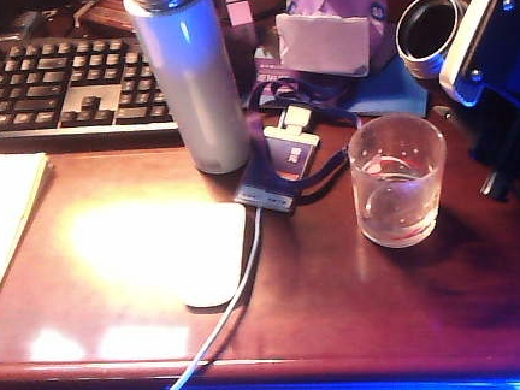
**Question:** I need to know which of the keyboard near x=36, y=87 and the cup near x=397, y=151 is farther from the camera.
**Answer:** The keyboard

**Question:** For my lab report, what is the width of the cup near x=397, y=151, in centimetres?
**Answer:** Around 7.4cm

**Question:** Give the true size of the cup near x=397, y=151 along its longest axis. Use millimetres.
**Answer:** Around 116mm

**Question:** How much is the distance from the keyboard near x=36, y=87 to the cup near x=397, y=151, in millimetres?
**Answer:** Around 423mm

